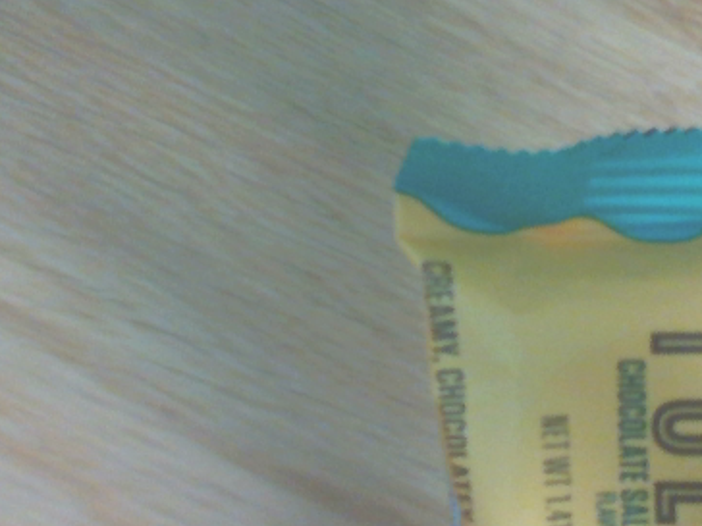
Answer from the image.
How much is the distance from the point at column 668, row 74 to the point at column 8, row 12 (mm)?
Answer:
122 millimeters
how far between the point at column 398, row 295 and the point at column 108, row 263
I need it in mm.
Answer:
52 millimeters
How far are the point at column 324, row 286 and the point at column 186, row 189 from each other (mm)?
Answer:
30 millimeters
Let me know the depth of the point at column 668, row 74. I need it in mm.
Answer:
223 millimeters
